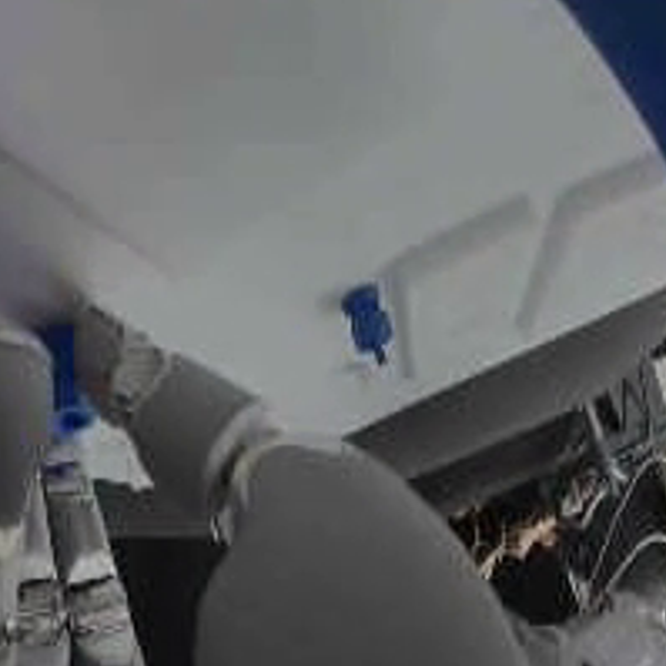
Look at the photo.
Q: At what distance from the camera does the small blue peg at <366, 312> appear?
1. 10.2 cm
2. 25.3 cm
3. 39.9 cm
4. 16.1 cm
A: 4
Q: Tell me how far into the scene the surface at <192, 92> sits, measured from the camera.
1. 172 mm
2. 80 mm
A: 2
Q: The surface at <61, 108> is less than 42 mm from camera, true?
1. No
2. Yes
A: 1
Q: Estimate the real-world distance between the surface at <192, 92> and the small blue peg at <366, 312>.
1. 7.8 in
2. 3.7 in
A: 2
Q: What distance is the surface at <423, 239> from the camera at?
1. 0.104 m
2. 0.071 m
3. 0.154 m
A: 3
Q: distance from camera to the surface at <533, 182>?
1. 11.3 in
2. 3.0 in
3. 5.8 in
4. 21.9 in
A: 3
